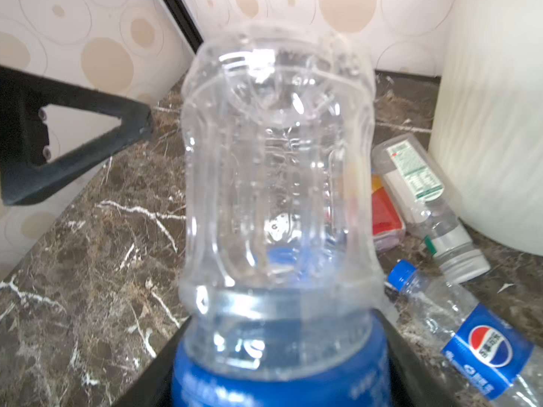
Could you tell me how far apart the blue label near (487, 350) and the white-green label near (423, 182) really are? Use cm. 14.7
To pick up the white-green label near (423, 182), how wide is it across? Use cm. 3.1
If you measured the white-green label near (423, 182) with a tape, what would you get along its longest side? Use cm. 7.5
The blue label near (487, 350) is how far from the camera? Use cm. 19.7
